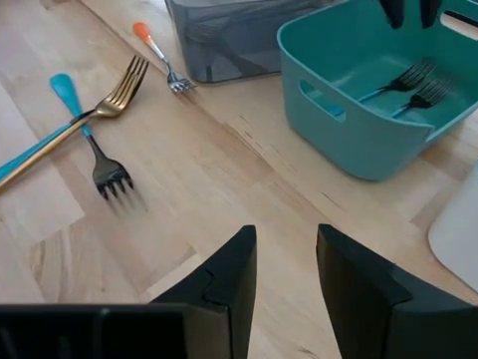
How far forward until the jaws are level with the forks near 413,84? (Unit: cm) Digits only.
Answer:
25.9
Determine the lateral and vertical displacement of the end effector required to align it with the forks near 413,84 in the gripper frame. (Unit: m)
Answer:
right: 0.152, up: 0.032
